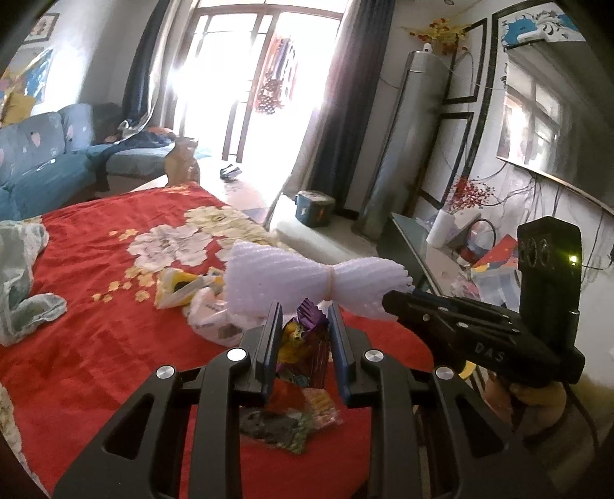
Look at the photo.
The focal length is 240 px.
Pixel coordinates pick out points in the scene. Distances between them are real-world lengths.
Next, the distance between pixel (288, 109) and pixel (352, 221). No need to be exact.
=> 165 cm
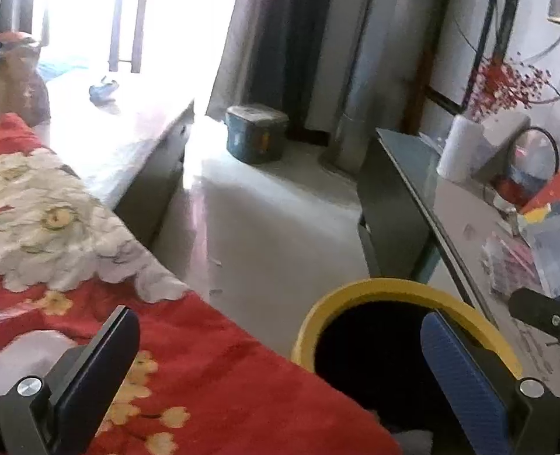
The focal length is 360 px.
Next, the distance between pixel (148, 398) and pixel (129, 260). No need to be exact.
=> 13 cm
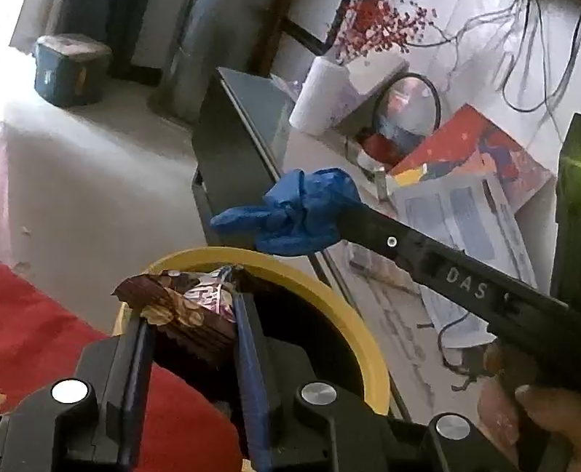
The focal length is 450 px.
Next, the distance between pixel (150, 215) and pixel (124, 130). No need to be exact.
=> 54 cm
